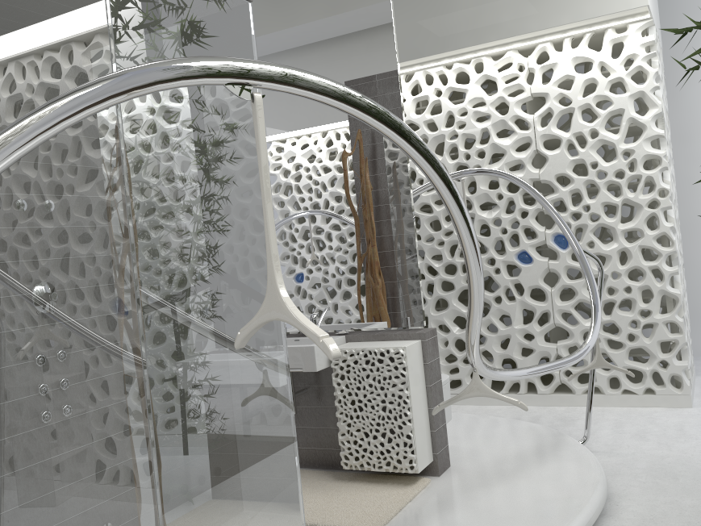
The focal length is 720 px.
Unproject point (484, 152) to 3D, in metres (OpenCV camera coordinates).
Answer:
(1.27, -1.05, 6.82)

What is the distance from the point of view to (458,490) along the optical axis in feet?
13.0

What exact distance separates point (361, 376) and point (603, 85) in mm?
3424

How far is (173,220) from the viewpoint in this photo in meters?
2.30

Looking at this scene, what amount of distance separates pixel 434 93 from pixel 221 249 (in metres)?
4.50

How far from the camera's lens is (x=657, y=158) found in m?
5.80

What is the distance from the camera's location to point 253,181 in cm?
274

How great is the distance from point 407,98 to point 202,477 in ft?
16.3

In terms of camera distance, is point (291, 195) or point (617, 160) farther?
point (617, 160)

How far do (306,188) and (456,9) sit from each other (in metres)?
2.44

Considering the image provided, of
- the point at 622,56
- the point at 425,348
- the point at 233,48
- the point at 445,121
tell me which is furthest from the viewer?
the point at 445,121

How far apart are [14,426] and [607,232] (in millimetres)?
5950

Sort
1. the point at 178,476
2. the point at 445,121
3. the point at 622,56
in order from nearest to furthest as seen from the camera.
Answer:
the point at 178,476 < the point at 622,56 < the point at 445,121

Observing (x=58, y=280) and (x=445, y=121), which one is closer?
(x=58, y=280)

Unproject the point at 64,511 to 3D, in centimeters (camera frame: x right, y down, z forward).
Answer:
(-94, 82, 235)

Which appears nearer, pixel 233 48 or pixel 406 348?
pixel 233 48

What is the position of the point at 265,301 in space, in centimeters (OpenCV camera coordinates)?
(-18, 8, 156)

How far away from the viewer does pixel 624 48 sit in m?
5.85

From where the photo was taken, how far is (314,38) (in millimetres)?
4543

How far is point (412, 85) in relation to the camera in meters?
6.67

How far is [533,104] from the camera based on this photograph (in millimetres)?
6648

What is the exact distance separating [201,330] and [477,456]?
2706 millimetres

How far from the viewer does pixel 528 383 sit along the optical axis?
6.80 meters
